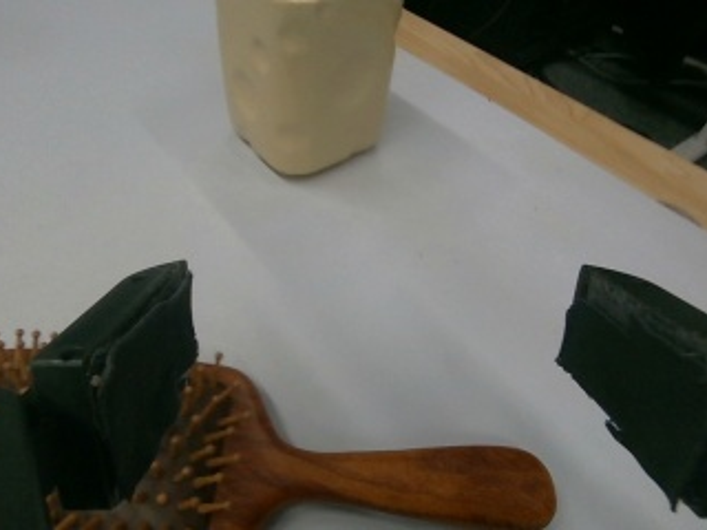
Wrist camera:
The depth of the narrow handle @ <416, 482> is 17.5 cm.
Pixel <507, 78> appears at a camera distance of 44.2 cm.
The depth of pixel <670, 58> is 146.6 cm.
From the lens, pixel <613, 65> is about 172.6 cm away.
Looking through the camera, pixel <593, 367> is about 8.7 cm away.
